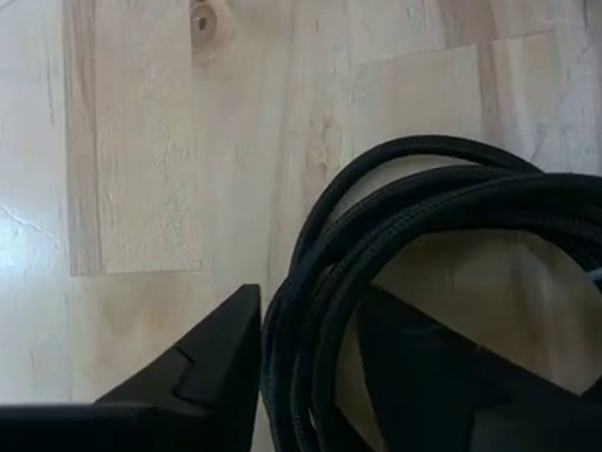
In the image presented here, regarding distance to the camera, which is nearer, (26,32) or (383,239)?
(383,239)

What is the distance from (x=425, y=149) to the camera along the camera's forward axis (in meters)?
0.111

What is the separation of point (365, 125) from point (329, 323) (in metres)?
0.048

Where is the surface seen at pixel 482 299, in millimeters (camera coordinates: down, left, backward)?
(16, -40, -109)

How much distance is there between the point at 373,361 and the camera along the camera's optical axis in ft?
0.312

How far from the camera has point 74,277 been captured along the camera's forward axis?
14.1 centimetres

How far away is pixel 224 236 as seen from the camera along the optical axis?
0.128 metres

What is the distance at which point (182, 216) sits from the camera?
5.19 inches

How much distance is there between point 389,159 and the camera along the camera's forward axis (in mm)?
115

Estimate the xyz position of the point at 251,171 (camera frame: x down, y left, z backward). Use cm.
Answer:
(-1.4, 1.3, -12.7)

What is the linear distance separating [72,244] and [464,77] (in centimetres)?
11.7

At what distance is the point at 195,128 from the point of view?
131 mm

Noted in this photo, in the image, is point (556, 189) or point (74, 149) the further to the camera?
point (74, 149)

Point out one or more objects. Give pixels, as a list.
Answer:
- black cable coil [488, 271]

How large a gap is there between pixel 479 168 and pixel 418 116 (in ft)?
0.072

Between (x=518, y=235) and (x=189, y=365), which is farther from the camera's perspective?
(x=518, y=235)

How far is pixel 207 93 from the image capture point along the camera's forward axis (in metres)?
0.131

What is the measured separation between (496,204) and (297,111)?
53 millimetres
